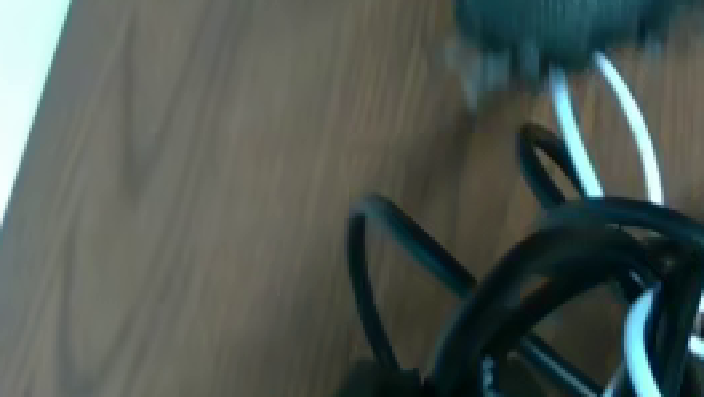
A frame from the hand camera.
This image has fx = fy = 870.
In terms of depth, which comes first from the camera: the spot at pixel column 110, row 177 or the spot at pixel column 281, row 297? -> the spot at pixel column 281, row 297
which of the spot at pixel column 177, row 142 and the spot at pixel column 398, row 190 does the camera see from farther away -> the spot at pixel column 177, row 142
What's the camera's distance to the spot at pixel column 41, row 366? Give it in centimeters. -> 46cm
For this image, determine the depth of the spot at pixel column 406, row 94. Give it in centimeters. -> 37cm
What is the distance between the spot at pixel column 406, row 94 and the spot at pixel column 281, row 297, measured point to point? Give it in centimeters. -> 10cm
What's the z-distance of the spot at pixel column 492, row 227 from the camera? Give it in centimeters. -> 33cm
